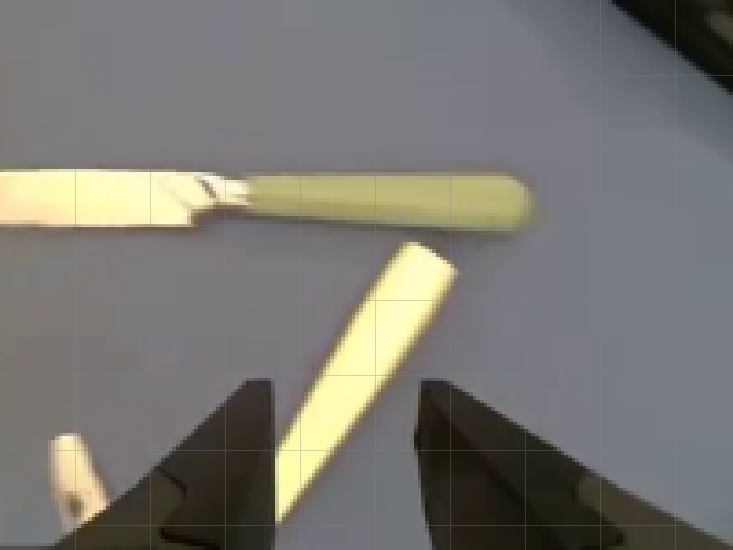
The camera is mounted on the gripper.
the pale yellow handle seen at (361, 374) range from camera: 22.7 cm
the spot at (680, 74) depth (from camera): 26.7 cm
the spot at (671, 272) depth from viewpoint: 25.6 cm
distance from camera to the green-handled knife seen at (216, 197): 23.2 cm
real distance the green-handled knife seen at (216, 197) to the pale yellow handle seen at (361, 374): 7.6 cm
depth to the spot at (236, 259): 23.2 cm
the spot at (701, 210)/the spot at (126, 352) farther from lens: the spot at (701, 210)
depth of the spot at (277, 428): 22.6 cm
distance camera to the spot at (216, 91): 23.9 cm
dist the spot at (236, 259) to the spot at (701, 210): 16.3 cm
